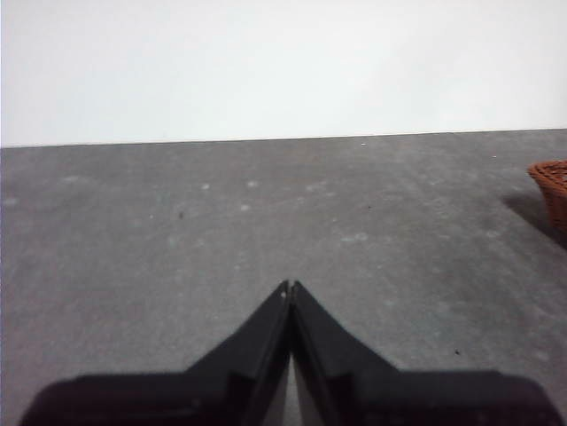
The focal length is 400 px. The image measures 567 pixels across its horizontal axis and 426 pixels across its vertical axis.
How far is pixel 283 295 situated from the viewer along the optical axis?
0.117 m

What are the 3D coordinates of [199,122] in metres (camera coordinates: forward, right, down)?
(0.701, -0.157, -0.159)

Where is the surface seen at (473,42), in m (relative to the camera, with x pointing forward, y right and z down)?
(0.719, 0.326, -0.304)

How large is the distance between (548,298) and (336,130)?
1.558 feet

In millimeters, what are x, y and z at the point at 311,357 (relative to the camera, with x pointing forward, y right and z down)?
(87, 5, 31)

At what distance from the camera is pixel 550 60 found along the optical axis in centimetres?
76.2

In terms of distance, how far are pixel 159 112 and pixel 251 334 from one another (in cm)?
65.5

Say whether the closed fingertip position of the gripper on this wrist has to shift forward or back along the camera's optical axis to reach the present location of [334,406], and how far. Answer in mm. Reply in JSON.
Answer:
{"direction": "back", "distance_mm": 63}

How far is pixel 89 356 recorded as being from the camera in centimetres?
29.2

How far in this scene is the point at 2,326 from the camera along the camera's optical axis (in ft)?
1.031

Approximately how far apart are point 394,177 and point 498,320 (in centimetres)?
30.0

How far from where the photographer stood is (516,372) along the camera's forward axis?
292 mm

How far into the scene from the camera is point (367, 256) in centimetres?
41.5

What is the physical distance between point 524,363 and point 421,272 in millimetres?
119

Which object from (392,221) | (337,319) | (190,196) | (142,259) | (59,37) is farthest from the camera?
(59,37)

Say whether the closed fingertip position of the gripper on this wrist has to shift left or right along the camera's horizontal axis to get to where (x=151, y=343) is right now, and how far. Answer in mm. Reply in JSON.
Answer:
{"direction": "left", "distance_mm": 104}

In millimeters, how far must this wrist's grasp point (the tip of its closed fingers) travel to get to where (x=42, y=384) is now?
232

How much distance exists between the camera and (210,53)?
65.3 centimetres

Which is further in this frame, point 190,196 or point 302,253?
point 190,196

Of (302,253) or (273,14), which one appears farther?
(273,14)

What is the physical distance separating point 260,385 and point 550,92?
3.031ft

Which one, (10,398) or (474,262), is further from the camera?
(474,262)

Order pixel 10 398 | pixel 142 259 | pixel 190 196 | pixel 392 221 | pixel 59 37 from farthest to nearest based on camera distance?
pixel 59 37, pixel 190 196, pixel 392 221, pixel 142 259, pixel 10 398

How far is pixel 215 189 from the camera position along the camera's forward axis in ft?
1.791

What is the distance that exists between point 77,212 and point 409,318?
0.388 m

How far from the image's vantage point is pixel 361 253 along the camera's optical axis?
1.381 ft

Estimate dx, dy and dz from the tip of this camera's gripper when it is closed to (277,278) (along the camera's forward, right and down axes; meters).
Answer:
(0.247, -0.012, 0.034)
